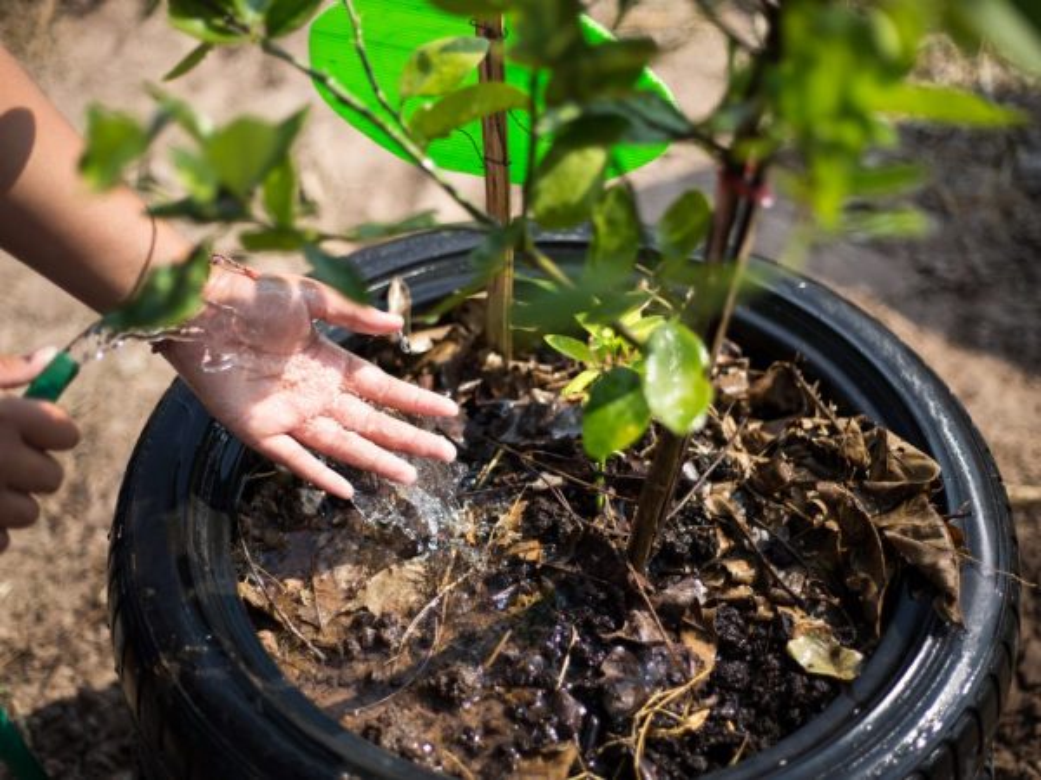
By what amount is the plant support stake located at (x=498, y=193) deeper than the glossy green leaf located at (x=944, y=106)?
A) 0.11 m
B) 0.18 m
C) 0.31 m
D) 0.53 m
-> D) 0.53 m
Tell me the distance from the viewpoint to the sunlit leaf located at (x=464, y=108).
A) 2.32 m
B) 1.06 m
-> B) 1.06 m
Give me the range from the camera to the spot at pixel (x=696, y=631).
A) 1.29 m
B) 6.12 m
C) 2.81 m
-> A) 1.29 m
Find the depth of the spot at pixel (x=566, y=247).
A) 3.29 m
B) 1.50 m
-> B) 1.50 m
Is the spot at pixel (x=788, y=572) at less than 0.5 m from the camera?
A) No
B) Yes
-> A) No
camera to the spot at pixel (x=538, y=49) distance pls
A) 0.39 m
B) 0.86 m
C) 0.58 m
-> B) 0.86 m
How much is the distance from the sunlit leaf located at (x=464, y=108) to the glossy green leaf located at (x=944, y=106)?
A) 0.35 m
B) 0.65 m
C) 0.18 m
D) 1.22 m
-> A) 0.35 m
